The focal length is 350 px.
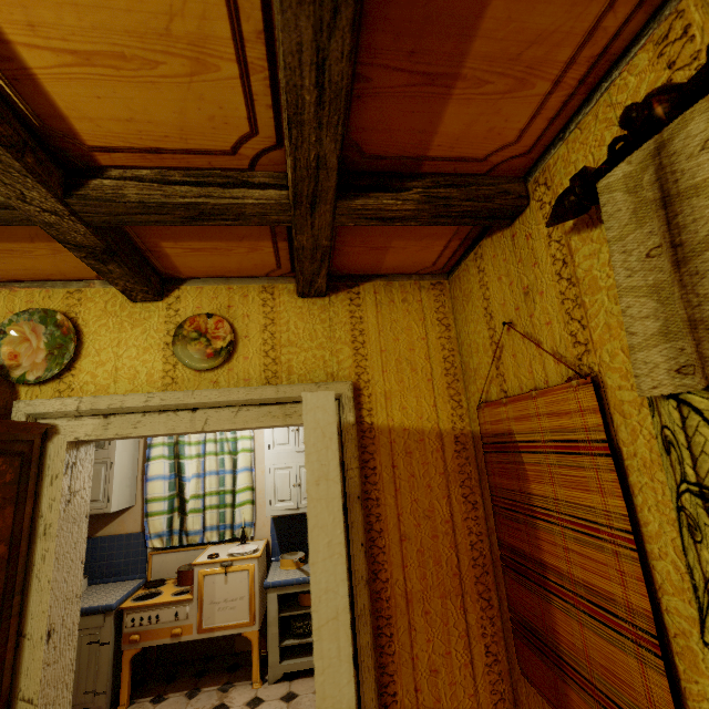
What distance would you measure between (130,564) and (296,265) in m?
3.97

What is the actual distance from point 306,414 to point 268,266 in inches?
49.9

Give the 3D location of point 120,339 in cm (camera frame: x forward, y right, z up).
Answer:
(177, -117, 7)

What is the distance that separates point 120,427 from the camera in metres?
1.64

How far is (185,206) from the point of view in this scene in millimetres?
1177

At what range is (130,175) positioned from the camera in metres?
1.14

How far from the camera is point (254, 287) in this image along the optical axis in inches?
75.7

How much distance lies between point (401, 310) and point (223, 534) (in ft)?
11.0

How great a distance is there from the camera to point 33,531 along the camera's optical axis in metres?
1.50

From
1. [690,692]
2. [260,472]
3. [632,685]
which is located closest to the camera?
[690,692]

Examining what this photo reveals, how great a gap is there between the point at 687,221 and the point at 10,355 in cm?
245

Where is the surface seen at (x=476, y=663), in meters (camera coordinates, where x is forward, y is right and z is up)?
(1.61, 0.56, -1.40)

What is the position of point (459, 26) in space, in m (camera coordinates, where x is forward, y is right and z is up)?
(0.82, 0.24, 0.76)

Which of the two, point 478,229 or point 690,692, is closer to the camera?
point 690,692

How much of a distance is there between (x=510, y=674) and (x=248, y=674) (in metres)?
2.84

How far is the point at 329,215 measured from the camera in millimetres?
1265

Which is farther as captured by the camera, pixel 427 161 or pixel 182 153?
pixel 427 161

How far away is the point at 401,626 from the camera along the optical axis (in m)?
1.61

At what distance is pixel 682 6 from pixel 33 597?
2.76 metres

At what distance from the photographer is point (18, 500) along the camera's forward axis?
143cm

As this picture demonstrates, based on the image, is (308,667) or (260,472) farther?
(260,472)

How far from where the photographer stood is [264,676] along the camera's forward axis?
3254mm

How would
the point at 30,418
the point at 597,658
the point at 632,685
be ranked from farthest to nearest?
the point at 30,418, the point at 597,658, the point at 632,685
